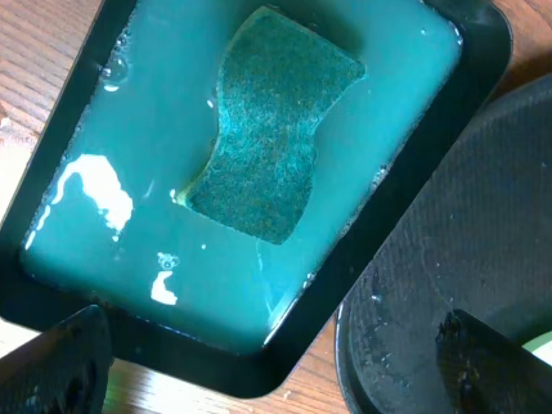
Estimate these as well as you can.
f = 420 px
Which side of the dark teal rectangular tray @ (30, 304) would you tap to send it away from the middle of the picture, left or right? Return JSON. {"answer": "right"}
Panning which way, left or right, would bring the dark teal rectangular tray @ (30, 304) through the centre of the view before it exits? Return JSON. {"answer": "left"}
